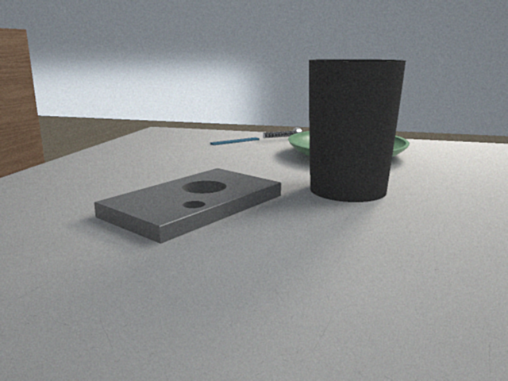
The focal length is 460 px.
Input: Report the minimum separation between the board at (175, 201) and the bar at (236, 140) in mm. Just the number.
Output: 190
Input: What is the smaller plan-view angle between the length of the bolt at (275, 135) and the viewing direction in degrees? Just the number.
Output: 70
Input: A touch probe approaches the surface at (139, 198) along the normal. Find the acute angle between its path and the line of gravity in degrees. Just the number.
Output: 0
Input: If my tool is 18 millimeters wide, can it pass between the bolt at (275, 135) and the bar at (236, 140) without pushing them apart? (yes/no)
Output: no
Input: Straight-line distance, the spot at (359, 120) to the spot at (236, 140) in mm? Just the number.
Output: 326
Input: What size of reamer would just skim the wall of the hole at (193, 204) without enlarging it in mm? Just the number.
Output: 20
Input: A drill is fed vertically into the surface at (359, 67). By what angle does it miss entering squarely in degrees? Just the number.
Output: 88
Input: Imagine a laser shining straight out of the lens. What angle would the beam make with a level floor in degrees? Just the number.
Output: 17
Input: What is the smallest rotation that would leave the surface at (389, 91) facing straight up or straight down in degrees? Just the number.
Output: 88
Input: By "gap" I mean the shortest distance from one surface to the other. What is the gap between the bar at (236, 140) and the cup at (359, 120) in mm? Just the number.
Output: 237
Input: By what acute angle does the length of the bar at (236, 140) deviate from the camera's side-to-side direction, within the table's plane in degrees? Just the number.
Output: 32
